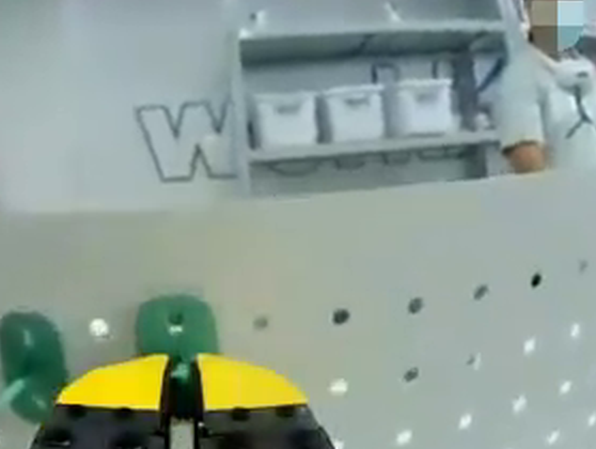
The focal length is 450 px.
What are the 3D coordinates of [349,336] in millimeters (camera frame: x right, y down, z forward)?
(18, 37, 147)

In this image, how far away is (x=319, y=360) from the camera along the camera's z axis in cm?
14.6

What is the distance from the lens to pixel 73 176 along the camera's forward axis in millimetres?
2332

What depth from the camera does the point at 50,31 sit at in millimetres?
2225

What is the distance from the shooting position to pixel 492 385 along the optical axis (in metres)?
0.158

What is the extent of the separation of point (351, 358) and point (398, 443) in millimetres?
44

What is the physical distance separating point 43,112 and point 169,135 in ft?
2.528

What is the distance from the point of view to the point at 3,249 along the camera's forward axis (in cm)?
12.8

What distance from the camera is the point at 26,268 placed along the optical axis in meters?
0.130

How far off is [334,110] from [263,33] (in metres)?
0.484

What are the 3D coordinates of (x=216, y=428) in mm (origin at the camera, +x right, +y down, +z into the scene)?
(-13, 39, 79)

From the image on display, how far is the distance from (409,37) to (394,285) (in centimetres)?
237.9

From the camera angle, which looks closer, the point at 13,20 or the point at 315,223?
the point at 315,223

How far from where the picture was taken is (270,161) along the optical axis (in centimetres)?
208.7

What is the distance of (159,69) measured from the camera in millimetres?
2503

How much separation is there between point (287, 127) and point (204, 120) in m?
0.746

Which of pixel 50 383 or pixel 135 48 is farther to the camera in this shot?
pixel 135 48

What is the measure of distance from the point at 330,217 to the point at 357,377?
56 mm

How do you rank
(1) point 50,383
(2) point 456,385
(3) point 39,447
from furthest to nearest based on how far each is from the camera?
(2) point 456,385
(1) point 50,383
(3) point 39,447

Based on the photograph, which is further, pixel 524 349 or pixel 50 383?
pixel 524 349

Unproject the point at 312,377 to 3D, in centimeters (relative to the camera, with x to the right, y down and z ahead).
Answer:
(0.7, 5.1, 14.7)

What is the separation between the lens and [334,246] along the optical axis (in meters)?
0.143

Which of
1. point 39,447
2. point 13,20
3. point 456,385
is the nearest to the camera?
point 39,447
